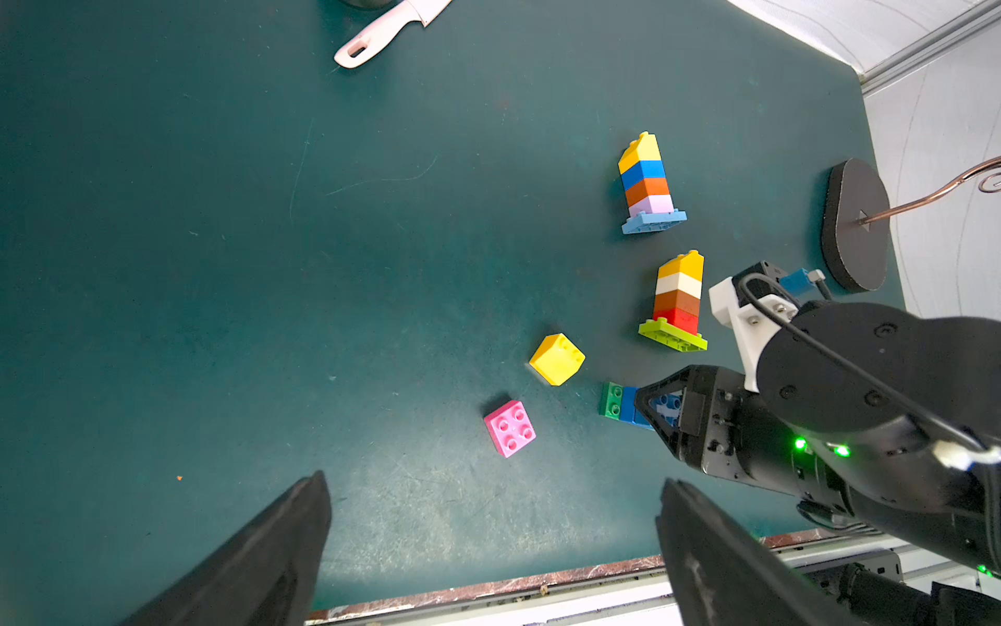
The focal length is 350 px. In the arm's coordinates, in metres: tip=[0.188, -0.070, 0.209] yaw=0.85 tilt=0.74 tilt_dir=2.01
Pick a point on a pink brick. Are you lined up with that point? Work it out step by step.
Pink brick: pixel (509, 428)
Spot straight below the gripper: (411, 422)
Gap right in the image ≈ 0.076 m
Gap up in the image ≈ -0.005 m
Image right, in the arm's axes = (cos(yaw), sin(yaw)) = (cos(0.85), sin(0.85)) = (0.660, 0.751)
Image up, in the arm's axes = (-sin(yaw), cos(yaw)) = (-0.751, 0.660)
Move = gap right × image right + gap up × image up = 0.076 × (0.660, 0.751) + (-0.005) × (-0.751, 0.660) = (0.054, 0.054) m
New position = tip + move = (0.188, -0.070) + (0.054, 0.054) = (0.242, -0.016) m
Length of the move = √(0.054² + 0.054²) = 0.076 m
Lined up (within 0.02 m)? 0.076 ≥ 0.02, so no
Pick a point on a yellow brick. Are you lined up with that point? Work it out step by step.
Yellow brick: pixel (557, 359)
Spot straight below the gripper: (411, 422)
Gap right in the image ≈ 0.119 m
Gap up in the image ≈ 0.048 m
Image right, in the arm's axes = (cos(yaw), sin(yaw)) = (cos(0.85), sin(0.85)) = (0.660, 0.751)
Image up, in the arm's axes = (-sin(yaw), cos(yaw)) = (-0.751, 0.660)
Move = gap right × image right + gap up × image up = 0.119 × (0.660, 0.751) + 0.048 × (-0.751, 0.660) = (0.042, 0.121) m
New position = tip + move = (0.188, -0.070) + (0.042, 0.121) = (0.230, 0.051) m
Length of the move = √(0.042² + 0.121²) = 0.128 m
Lined up (within 0.02 m)? 0.128 ≥ 0.02, so no
